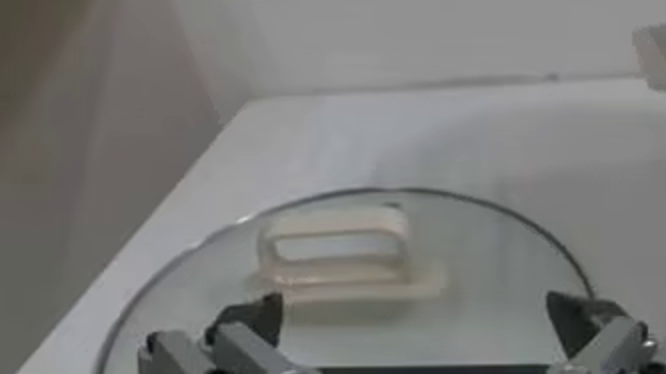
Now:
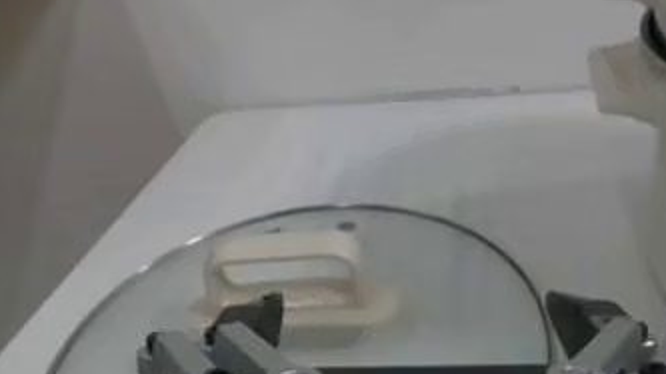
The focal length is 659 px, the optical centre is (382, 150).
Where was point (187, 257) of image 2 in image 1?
[239, 232]
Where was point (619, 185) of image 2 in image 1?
[660, 168]
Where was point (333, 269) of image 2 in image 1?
[382, 244]
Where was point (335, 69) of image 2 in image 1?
[372, 56]
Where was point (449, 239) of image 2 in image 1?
[491, 219]
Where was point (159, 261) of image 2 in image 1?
[211, 237]
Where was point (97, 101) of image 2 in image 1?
[138, 88]
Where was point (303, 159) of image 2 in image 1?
[342, 143]
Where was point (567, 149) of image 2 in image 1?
[606, 133]
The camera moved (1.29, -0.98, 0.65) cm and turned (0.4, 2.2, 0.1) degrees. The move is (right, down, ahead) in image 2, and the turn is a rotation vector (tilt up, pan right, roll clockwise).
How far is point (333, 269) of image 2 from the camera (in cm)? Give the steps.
Match in image 1: (382, 244)
Lens distortion: small
Without the rotation = (382, 244) rotated by (-0.4, -2.2, -0.1) degrees = (357, 249)
Parallax in x = 357 - 333 = 24 px
Pixels from centre = 357 - 382 = -25 px
Depth = (focal length * move right - pixels from centre * move ahead) / parallax = (659 * 1.29 - (-25) * 0.65) / 24 = (850.11 - (-16.25)) / 24 = 866.36 / 24 = 36.1 cm
